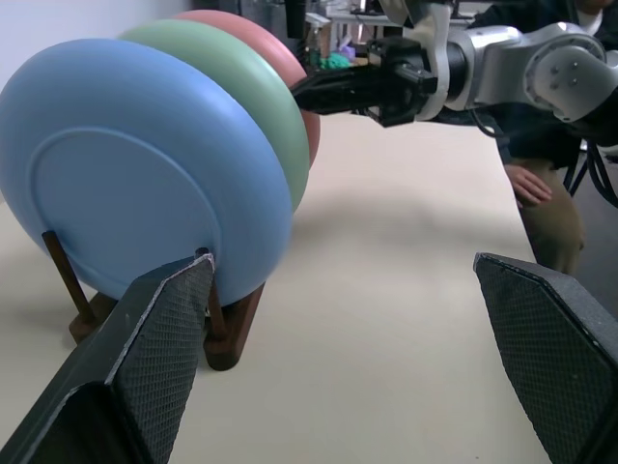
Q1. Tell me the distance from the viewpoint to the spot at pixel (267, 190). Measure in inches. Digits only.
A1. 8.1

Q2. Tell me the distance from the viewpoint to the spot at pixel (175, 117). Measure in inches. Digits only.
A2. 7.0

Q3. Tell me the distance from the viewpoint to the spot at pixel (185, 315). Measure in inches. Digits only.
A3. 3.2

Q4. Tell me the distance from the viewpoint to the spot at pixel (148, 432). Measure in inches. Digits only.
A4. 2.5

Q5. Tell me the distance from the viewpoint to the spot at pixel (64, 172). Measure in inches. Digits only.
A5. 7.9

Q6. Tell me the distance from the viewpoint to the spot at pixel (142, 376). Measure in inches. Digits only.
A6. 2.4

